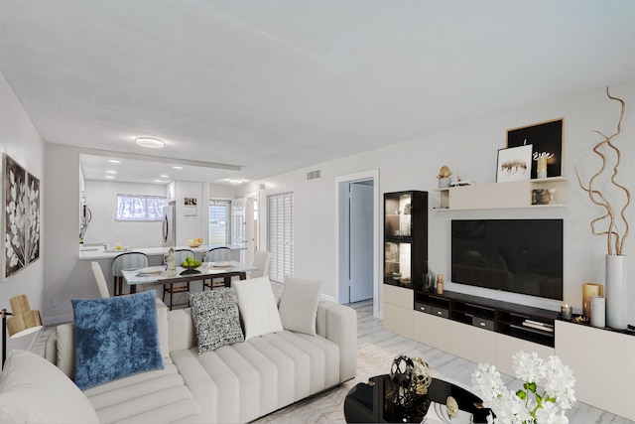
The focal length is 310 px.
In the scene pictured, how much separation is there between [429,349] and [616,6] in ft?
10.7

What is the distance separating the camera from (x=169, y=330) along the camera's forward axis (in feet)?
7.72

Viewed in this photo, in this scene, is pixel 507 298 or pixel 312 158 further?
pixel 312 158

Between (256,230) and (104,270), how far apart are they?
3.71m

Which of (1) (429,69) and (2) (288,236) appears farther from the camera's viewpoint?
(2) (288,236)

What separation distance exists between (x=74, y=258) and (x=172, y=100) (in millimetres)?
3263

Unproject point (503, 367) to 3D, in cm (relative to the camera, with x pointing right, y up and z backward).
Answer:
(178, -149, -293)

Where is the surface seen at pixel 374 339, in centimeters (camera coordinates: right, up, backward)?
(71, -158, -380)

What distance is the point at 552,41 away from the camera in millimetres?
1896

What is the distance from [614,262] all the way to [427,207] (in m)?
1.88

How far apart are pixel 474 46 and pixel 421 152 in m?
2.18

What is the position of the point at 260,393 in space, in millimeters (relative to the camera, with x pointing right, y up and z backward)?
(-392, -1247, -2098)

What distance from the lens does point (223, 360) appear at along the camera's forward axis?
221 centimetres

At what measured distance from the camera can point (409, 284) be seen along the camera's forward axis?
390 centimetres

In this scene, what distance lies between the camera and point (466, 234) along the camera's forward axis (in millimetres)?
3523

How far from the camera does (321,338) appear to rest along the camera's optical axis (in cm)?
265

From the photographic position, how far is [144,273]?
12.9 feet

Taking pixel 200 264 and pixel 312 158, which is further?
pixel 312 158

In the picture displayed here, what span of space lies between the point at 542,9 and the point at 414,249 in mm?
2697

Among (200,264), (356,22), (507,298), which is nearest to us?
(356,22)

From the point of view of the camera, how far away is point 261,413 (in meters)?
2.11

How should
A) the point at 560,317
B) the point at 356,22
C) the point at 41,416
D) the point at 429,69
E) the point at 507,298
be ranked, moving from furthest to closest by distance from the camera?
the point at 507,298 → the point at 560,317 → the point at 429,69 → the point at 356,22 → the point at 41,416

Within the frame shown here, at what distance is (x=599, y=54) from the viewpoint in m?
2.06
